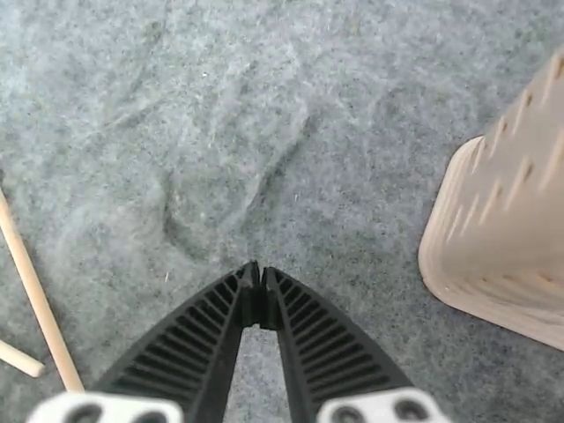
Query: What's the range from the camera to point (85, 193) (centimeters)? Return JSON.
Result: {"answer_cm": 18.1}
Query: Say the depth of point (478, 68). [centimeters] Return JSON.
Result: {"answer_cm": 17.2}
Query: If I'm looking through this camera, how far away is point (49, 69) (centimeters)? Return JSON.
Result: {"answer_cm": 19.8}
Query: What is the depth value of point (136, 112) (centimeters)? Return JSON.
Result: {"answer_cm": 18.7}
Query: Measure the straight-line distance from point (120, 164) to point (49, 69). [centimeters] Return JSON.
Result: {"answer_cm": 6.5}
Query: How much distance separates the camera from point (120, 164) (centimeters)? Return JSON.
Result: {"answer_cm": 18.3}
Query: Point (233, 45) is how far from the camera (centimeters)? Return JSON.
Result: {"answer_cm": 18.8}
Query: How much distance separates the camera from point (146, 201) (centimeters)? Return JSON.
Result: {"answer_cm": 17.7}
